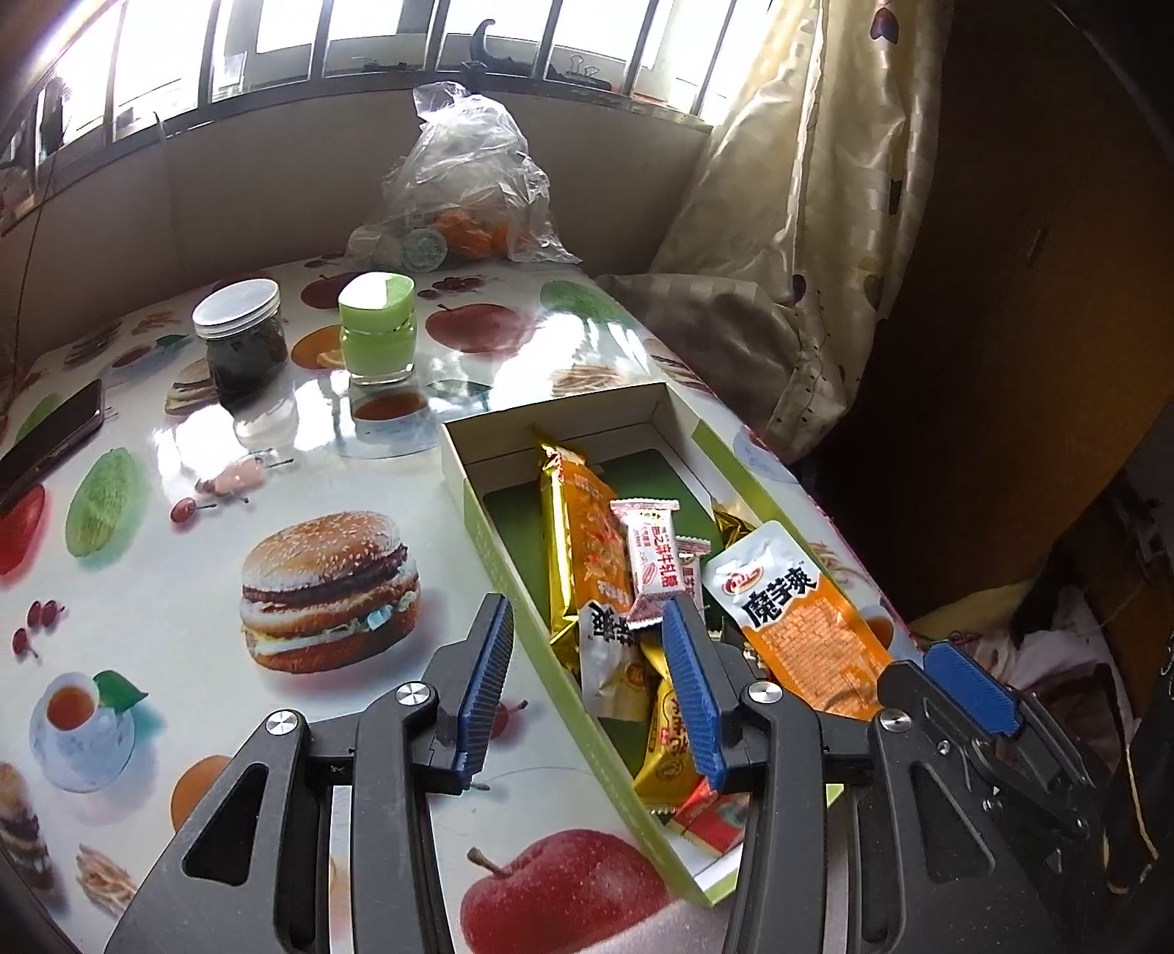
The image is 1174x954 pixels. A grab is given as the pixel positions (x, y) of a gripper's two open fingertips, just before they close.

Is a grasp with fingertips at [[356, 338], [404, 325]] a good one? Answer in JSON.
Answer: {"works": false, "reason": "too_narrow"}

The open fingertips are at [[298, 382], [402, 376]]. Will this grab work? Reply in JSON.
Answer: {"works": false, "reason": "misses"}

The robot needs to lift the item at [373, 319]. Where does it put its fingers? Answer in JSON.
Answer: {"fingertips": [[327, 335], [431, 322]]}

